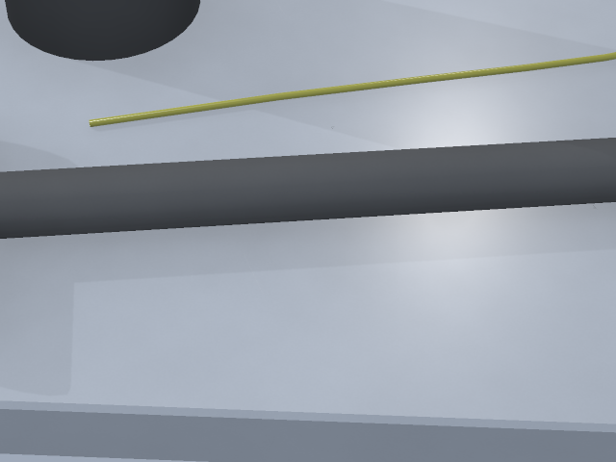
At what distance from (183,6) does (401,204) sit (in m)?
0.15

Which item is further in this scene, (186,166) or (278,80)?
(278,80)

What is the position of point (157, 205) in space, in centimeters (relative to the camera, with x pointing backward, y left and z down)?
(-50.1, 5.5, -0.9)

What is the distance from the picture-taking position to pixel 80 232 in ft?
1.66

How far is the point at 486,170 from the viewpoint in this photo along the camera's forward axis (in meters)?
0.51

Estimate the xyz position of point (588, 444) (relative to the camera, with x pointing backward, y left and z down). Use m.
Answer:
(-0.462, -0.095, 0.072)

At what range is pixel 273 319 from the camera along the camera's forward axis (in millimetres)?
488

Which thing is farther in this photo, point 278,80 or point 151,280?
point 278,80

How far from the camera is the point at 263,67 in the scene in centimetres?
58.9

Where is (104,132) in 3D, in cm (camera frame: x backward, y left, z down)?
(-55.8, 8.3, -4.0)

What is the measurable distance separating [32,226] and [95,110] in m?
0.08

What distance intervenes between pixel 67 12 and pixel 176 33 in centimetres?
5.2

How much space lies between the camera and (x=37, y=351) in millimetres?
476

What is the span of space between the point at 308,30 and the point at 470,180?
13.6 centimetres

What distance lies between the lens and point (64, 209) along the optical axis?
498 mm

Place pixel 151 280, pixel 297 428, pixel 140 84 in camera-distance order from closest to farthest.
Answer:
pixel 297 428, pixel 151 280, pixel 140 84

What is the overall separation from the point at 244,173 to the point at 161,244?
0.139 feet

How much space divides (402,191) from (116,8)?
0.508ft

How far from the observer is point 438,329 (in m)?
0.49

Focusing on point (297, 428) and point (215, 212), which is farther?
point (215, 212)

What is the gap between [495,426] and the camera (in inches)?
18.03

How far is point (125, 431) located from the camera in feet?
1.53

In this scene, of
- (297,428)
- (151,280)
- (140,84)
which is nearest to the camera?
(297,428)
